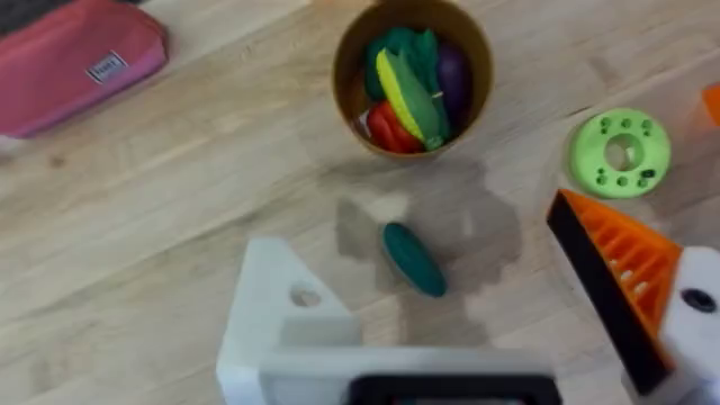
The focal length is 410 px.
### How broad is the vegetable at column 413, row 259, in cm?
About 3.5 cm.

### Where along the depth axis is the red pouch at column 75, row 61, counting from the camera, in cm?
About 40.6 cm from the camera.

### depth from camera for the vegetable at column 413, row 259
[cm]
The vegetable at column 413, row 259 sits about 41.1 cm away.

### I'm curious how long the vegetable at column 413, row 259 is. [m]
0.090 m or so.

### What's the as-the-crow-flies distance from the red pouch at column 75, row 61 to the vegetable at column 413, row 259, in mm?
My estimate is 389 mm.

